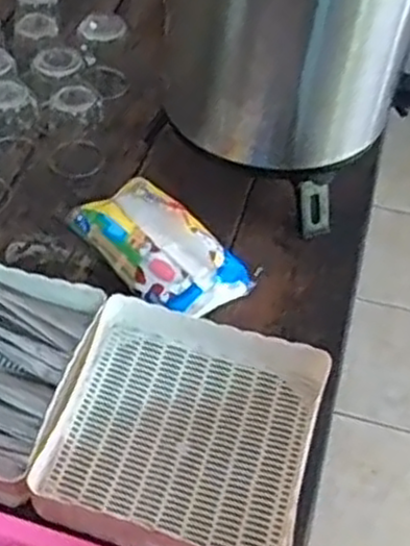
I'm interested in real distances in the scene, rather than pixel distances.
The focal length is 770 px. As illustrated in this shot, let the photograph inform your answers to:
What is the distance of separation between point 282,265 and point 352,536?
76.8cm

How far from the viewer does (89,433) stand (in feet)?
2.188

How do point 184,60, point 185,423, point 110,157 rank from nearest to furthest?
point 185,423 → point 184,60 → point 110,157

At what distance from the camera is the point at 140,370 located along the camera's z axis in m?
0.722

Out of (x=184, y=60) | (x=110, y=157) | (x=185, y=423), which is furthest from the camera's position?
(x=110, y=157)

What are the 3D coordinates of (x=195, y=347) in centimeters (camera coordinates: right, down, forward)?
(-1.0, 7.2, 73.9)

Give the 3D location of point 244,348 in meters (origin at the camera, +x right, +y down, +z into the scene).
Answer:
(0.035, 0.071, 0.723)

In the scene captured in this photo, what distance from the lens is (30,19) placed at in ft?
3.118

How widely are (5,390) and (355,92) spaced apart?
453 millimetres

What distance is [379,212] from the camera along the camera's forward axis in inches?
71.79

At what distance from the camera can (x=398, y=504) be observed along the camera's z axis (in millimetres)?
1443

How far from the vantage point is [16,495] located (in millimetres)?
616

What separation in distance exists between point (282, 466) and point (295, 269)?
0.238 meters

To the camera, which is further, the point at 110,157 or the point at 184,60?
the point at 110,157

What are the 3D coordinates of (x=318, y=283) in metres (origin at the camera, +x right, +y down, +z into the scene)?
(0.117, 0.012, 0.830)

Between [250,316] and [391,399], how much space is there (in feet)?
2.948

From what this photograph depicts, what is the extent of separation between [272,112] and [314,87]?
4.7 centimetres

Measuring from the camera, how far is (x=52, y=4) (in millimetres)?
967

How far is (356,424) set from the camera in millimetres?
1496

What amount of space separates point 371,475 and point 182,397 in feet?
2.800

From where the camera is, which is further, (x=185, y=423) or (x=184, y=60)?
(x=184, y=60)

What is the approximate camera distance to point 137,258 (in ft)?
2.506
